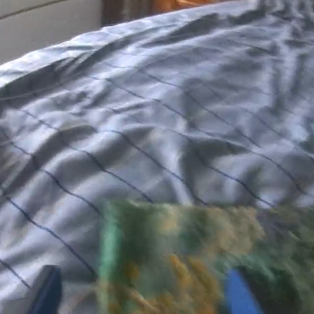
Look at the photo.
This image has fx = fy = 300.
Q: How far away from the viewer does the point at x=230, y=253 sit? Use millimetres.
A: 253 millimetres
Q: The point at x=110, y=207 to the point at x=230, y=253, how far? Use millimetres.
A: 122 millimetres
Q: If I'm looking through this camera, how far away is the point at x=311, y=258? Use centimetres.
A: 25.5 centimetres
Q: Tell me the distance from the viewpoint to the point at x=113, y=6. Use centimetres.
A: 197.4 centimetres
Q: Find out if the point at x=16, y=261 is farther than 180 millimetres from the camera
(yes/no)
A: yes
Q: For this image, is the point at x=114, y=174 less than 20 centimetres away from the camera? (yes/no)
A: no
